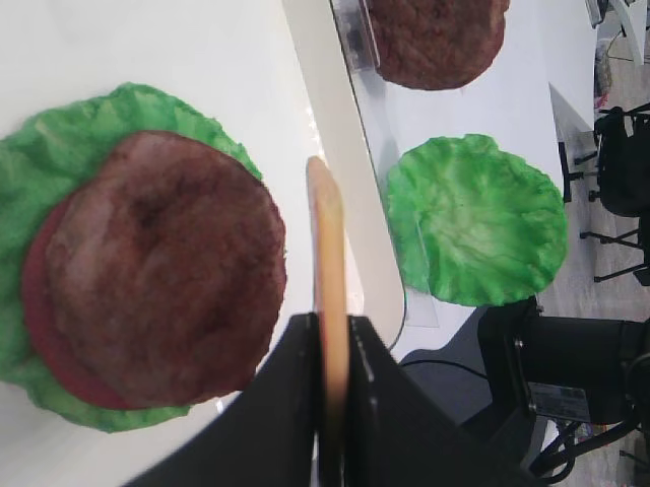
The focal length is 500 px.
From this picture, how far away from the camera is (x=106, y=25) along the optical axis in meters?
0.194

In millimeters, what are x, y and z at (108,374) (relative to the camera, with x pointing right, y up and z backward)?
(-62, -44, -143)

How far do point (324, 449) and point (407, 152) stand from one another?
247 mm

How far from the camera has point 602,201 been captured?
2.720 meters

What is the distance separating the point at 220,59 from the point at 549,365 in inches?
15.57

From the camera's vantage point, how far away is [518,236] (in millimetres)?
305

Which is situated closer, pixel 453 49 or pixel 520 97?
pixel 453 49

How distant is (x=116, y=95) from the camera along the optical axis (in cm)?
16.9

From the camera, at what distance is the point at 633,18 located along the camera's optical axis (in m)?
1.486

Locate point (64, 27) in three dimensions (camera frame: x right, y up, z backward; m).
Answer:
(-0.095, 0.070, -0.182)

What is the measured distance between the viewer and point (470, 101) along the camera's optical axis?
1.472 feet

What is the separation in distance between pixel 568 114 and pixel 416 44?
2.516ft

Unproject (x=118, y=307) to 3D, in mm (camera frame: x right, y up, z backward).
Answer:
(-59, -25, -142)

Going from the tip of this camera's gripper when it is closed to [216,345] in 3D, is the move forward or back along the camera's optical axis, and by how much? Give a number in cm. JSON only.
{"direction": "forward", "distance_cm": 4.8}

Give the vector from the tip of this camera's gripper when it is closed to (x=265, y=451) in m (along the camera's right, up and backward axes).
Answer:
(-0.009, -0.002, 0.056)

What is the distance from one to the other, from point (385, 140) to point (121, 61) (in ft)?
0.616

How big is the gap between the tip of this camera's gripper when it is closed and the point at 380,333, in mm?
182

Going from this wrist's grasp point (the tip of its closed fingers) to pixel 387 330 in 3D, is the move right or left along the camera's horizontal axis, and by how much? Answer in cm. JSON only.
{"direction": "right", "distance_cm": 3.5}

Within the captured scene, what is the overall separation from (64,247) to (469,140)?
23.0cm

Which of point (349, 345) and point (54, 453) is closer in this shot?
point (349, 345)

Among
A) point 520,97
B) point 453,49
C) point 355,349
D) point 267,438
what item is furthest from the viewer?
point 520,97

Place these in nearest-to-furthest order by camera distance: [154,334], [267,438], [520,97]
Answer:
[267,438], [154,334], [520,97]

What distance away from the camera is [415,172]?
32.0 cm

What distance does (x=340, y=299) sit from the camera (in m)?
0.097

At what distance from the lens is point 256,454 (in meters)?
0.064

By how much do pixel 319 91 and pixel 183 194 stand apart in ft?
0.439
